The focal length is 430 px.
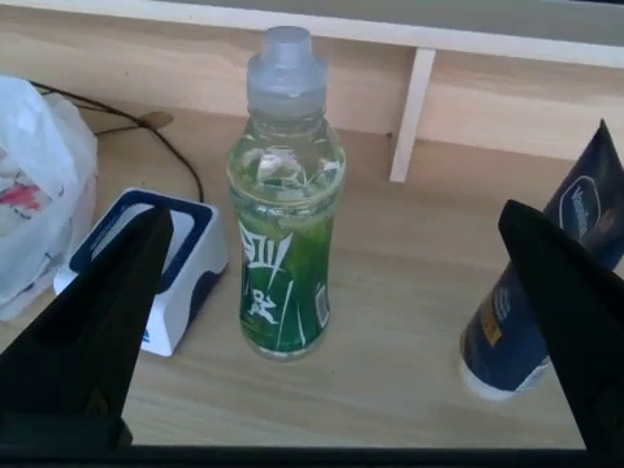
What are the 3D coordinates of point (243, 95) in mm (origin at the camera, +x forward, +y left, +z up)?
(582, 94, 190)

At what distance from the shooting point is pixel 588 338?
0.09 metres

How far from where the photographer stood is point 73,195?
0.40 metres

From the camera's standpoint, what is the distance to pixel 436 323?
364mm

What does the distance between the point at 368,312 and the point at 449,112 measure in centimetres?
30.8

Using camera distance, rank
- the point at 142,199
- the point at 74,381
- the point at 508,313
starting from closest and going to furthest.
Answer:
the point at 74,381, the point at 508,313, the point at 142,199

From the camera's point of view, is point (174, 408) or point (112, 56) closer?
point (174, 408)

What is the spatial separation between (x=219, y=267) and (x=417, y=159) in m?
0.30

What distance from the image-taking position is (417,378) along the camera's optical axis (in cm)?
32.7

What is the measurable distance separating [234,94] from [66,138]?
23.3cm

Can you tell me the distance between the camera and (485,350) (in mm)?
282

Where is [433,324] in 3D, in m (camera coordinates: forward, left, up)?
(0.363, -0.103, -0.077)

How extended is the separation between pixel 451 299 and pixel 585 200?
0.577 feet

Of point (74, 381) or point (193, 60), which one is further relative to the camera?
point (193, 60)

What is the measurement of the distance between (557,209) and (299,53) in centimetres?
17.3

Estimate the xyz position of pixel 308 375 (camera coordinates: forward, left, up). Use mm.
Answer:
(326, 3, -109)

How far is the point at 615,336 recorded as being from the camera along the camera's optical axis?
0.267 ft

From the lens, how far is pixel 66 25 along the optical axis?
56.0cm

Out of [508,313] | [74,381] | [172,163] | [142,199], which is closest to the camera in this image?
[74,381]

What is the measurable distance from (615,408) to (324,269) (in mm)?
211

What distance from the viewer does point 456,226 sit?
0.45 metres

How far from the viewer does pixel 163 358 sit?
0.33 meters

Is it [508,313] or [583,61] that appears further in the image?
[583,61]
